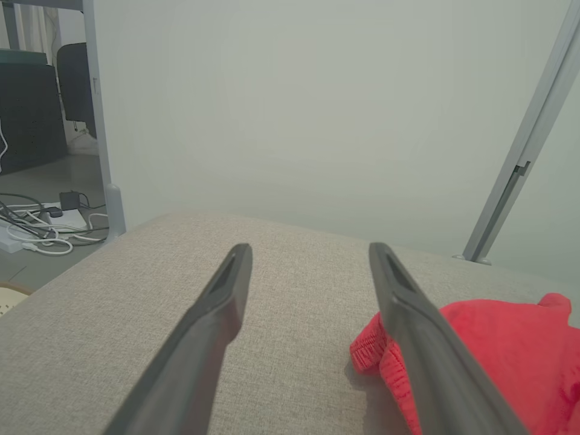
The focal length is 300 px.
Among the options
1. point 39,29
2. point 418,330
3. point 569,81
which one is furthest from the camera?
point 39,29

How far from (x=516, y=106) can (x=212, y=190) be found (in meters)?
0.716

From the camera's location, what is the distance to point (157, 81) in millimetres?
668

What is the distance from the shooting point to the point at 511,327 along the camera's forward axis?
227 mm

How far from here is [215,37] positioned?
610mm

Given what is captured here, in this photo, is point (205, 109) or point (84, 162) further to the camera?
point (84, 162)

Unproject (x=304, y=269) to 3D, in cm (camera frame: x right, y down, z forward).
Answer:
(1.8, 6.5, 36.5)

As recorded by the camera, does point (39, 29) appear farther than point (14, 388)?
Yes

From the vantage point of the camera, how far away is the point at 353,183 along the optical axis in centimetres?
70.1

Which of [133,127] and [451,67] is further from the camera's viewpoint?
[133,127]

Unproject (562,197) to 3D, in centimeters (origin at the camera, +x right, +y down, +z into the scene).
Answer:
(63.8, -4.5, 63.2)

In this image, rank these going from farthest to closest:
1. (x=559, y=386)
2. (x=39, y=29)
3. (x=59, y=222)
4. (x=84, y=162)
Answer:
(x=39, y=29) → (x=84, y=162) → (x=59, y=222) → (x=559, y=386)

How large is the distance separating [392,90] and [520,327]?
1.691 feet

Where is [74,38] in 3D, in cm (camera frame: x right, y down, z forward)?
(-145.5, -120.7, 203.7)

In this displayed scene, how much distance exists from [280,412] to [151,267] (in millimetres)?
220

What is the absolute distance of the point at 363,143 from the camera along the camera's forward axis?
0.658m

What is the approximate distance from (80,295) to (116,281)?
0.107 feet

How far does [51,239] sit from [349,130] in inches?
40.51

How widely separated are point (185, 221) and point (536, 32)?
28.85 inches

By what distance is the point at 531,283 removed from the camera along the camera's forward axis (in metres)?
0.407

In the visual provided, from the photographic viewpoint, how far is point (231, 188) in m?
0.761

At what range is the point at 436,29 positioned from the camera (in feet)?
1.771

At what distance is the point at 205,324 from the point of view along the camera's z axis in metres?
0.074
